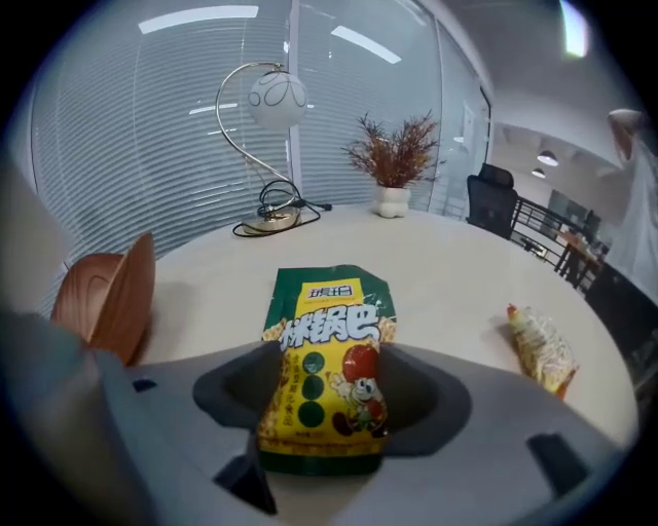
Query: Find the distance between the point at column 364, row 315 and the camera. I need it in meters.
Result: 0.117 meters or so.
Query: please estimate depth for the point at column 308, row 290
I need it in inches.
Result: It's 5.8 inches away.
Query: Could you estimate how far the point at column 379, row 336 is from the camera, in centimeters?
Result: That's 10.4 centimeters.
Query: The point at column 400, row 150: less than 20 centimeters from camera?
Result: nope
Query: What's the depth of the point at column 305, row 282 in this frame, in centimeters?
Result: I'd estimate 15.2 centimeters.
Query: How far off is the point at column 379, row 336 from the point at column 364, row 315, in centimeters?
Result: Roughly 2.0 centimeters in a straight line.
